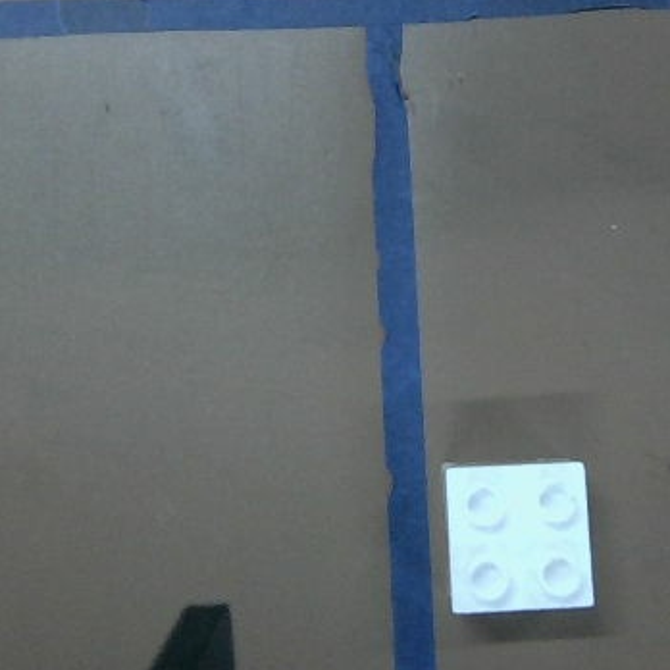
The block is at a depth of 20.2 cm.
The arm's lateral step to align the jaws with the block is 0.7 cm to the right.
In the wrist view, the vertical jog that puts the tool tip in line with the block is 0.4 cm up.
